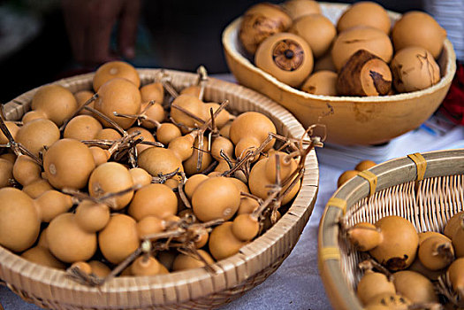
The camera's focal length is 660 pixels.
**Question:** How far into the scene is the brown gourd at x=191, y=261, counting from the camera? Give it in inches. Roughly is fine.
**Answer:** about 29 in

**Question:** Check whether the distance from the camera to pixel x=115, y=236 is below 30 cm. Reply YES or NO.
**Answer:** NO

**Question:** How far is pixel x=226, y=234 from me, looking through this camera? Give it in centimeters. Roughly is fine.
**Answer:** about 77 cm

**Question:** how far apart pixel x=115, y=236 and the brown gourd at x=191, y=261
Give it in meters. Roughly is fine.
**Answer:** about 0.09 m

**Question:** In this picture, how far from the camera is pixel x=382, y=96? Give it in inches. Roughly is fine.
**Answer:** about 38 in

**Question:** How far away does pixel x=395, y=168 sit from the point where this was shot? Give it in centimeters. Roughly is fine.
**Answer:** about 83 cm

